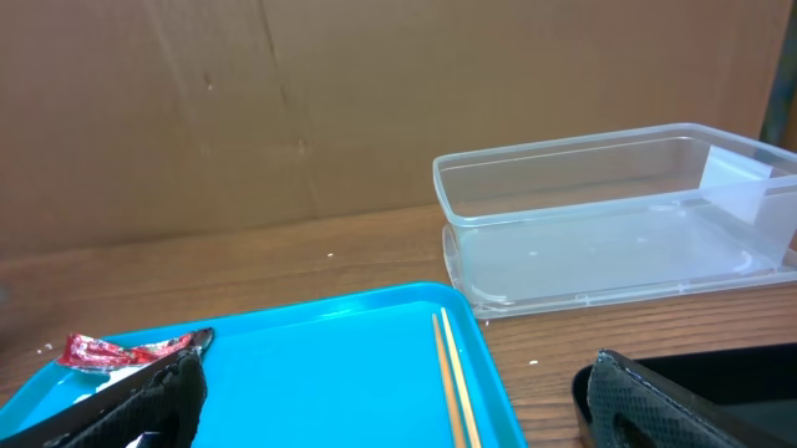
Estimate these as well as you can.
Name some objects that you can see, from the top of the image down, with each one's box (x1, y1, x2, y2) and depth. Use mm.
- clear plastic container: [433, 124, 797, 319]; 334 mm
- blue tray: [0, 282, 526, 448]; 341 mm
- wooden chopstick: [441, 307, 482, 448]; 306 mm
- wooden chopstick: [432, 314, 467, 448]; 294 mm
- red candy wrapper: [56, 329, 213, 373]; 366 mm

